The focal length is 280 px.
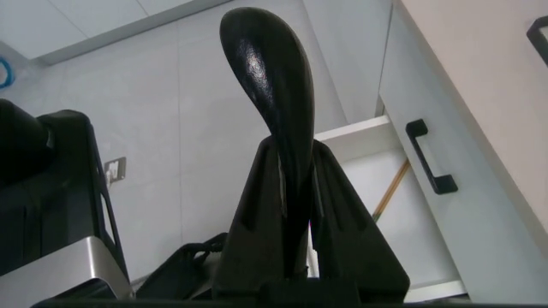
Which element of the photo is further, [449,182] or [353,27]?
[353,27]

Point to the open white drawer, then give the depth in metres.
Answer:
[360,133], 0.556 metres

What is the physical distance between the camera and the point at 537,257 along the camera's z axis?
0.220 metres

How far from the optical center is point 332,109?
1194mm

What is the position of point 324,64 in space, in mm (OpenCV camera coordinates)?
(247, -419, 1304)

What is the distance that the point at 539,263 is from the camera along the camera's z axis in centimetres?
22.0

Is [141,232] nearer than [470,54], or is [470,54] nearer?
[470,54]

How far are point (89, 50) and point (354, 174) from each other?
1878 millimetres

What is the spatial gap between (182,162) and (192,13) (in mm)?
907

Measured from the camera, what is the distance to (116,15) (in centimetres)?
147.9

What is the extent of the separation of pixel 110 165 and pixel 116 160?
0.127 ft

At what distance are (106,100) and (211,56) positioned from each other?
0.662m

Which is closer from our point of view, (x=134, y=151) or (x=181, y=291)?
(x=181, y=291)

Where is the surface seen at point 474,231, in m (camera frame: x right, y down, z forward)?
(0.227, 0.086, 0.310)

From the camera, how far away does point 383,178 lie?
64.5 centimetres

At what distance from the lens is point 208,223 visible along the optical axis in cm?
112.0

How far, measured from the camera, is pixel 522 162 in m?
0.215

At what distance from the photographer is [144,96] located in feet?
4.931

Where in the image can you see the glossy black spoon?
(270, 94)
